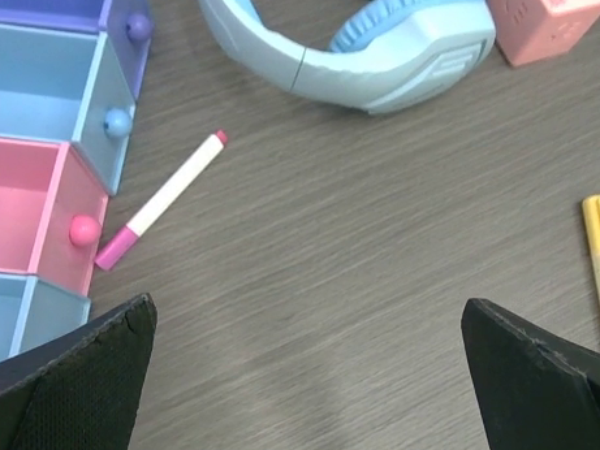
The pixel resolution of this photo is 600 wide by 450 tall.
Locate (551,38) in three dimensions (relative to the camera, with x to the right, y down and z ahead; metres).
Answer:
(0.190, -0.141, 0.380)

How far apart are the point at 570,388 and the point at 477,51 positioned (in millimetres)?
295

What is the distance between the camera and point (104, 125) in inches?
12.70

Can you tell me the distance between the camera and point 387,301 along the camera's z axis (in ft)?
1.101

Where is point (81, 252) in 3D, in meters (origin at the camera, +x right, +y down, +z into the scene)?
(-0.132, 0.017, 0.316)

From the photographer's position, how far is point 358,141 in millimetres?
376

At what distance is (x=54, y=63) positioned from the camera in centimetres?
33.6

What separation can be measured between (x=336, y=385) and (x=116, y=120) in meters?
0.214

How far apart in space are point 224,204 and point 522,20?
25.9 cm

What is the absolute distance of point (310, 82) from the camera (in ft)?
1.030

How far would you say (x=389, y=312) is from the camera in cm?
33.3

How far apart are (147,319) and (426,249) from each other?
0.797 feet

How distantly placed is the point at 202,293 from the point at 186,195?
0.070 m

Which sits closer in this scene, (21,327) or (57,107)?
(21,327)

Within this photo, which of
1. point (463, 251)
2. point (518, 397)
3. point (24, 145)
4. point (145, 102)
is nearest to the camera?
point (518, 397)

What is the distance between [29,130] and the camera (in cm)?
36.2

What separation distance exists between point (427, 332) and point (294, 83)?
0.180 metres

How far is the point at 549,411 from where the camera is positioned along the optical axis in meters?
0.093

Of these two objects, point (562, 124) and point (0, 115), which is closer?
point (0, 115)

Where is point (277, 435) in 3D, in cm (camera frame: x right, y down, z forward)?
(-1.3, 12.7, 30.5)

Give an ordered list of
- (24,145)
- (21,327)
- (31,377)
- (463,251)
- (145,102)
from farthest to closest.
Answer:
(145,102) → (463,251) → (24,145) → (21,327) → (31,377)

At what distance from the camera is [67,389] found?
96 mm

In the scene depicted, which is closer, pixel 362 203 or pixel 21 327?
pixel 21 327
